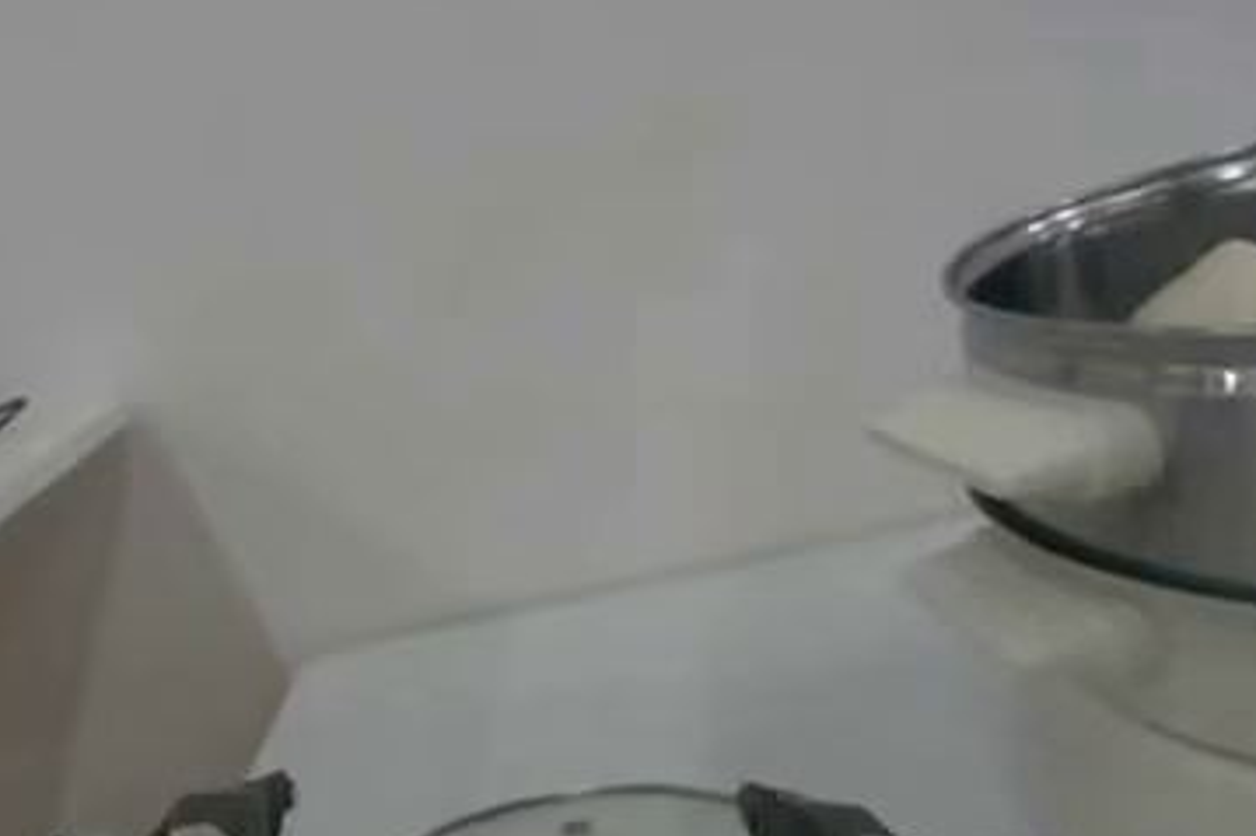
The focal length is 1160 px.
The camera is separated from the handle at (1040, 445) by 32.2cm.
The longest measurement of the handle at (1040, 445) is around 8.3cm.
